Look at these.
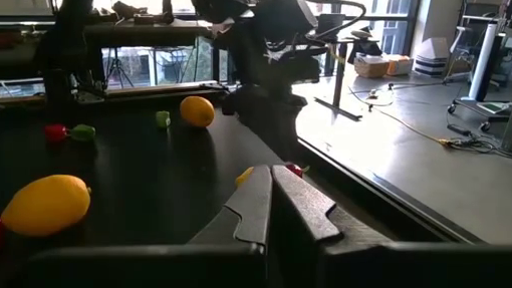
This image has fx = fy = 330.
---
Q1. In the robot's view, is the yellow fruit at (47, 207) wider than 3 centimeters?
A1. yep

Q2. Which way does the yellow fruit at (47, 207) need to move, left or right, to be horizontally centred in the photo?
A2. right

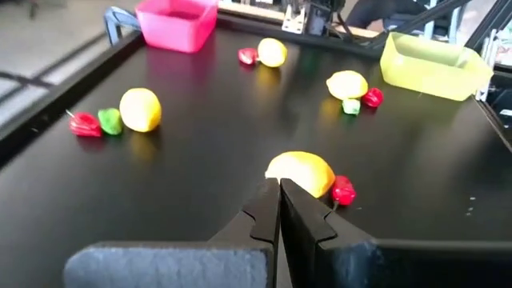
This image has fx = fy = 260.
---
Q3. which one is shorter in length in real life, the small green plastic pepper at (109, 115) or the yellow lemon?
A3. the small green plastic pepper

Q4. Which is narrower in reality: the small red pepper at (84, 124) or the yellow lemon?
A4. the small red pepper

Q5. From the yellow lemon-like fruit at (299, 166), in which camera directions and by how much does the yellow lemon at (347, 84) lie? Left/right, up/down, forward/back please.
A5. 11.4 centimeters to the right / 13.2 centimeters up / 17.5 centimeters forward

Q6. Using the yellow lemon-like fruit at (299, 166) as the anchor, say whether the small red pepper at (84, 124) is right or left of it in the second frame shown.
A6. left

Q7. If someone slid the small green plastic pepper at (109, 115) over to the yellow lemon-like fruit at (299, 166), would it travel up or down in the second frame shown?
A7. down

